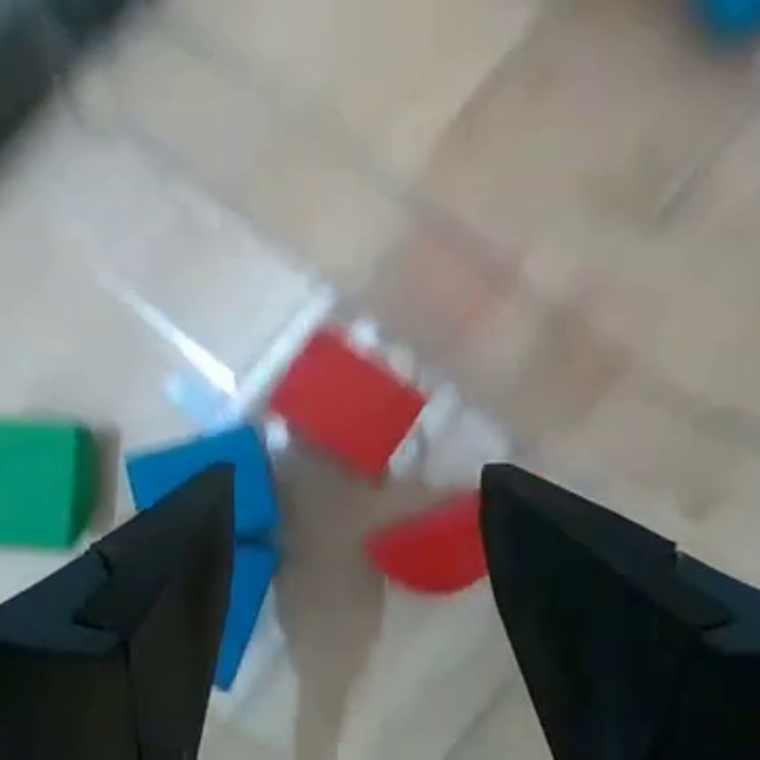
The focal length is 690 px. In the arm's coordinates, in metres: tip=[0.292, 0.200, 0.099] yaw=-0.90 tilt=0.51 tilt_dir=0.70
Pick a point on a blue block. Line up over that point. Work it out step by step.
Blue block: pixel (163, 467)
Spot straight below the gripper: (333, 503)
Gap right in the picture: about -0.047 m
Gap up in the picture: about 0.009 m
Picture right, in the arm's axes = (cos(yaw), sin(yaw)) = (cos(-0.90), sin(-0.90)) = (0.622, -0.783)
Picture up, in the arm's axes = (-sin(yaw), cos(yaw)) = (0.783, 0.622)
Move = gap right * picture right + gap up * picture up = -0.047 * (0.622, -0.783) + 0.009 * (0.783, 0.622) = (-0.022, 0.042) m
New position = tip + move = (0.292, 0.200) + (-0.022, 0.042) = (0.270, 0.242) m
Length of the move = sqrt((-0.022)^2 + 0.042^2) = 0.047 m
Lined up already (within 0.02 m)? 0.047 >= 0.02, so no
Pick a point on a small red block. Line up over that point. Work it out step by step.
Small red block: pixel (425, 549)
Spot straight below the gripper: (333, 503)
Gap right in the picture: about 0.023 m
Gap up in the picture: about -0.012 m
Picture right, in the arm's axes = (cos(yaw), sin(yaw)) = (cos(-0.90), sin(-0.90)) = (0.622, -0.783)
Picture up, in the arm's axes = (-sin(yaw), cos(yaw)) = (0.783, 0.622)
Move = gap right * picture right + gap up * picture up = 0.023 * (0.622, -0.783) + (-0.012) * (0.783, 0.622) = (0.005, -0.025) m
New position = tip + move = (0.292, 0.200) + (0.005, -0.025) = (0.297, 0.175) m
Length of the move = sqrt(0.005^2 + (-0.025)^2) = 0.025 m
Lined up already (within 0.02 m)? 0.025 >= 0.02, so no
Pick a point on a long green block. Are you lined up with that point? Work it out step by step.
Long green block: pixel (41, 452)
Spot straight below the gripper: (333, 503)
Gap right in the picture: about -0.083 m
Gap up in the picture: about 0.014 m
Picture right, in the arm's axes = (cos(yaw), sin(yaw)) = (cos(-0.90), sin(-0.90)) = (0.622, -0.783)
Picture up, in the arm's axes = (-sin(yaw), cos(yaw)) = (0.783, 0.622)
Move = gap right * picture right + gap up * picture up = -0.083 * (0.622, -0.783) + 0.014 * (0.783, 0.622) = (-0.041, 0.074) m
New position = tip + move = (0.292, 0.200) + (-0.041, 0.074) = (0.251, 0.274) m
Length of the move = sqrt((-0.041)^2 + 0.074^2) = 0.085 m
Lined up (within 0.02 m)? 0.085 >= 0.02, so no
